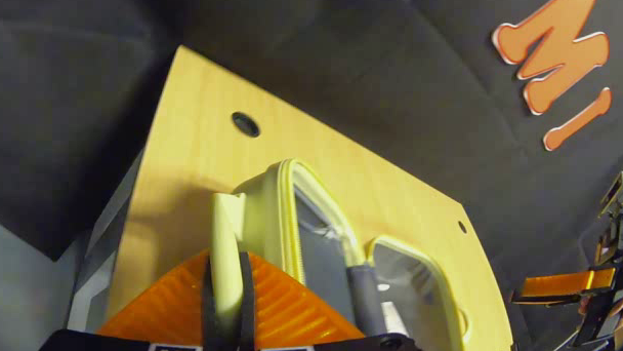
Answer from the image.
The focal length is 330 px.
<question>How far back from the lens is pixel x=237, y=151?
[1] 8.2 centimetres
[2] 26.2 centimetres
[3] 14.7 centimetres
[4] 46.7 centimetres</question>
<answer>[4] 46.7 centimetres</answer>
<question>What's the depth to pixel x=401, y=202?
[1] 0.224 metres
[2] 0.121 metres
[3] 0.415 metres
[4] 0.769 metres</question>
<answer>[4] 0.769 metres</answer>
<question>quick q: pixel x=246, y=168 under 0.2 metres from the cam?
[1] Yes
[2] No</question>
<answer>[2] No</answer>
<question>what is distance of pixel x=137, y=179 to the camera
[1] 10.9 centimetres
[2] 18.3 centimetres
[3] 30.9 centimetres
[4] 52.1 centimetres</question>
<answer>[3] 30.9 centimetres</answer>
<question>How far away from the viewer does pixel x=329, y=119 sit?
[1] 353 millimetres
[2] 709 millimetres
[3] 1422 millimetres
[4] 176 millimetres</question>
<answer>[2] 709 millimetres</answer>
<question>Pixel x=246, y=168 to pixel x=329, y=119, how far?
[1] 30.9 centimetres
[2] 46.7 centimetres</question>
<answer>[1] 30.9 centimetres</answer>
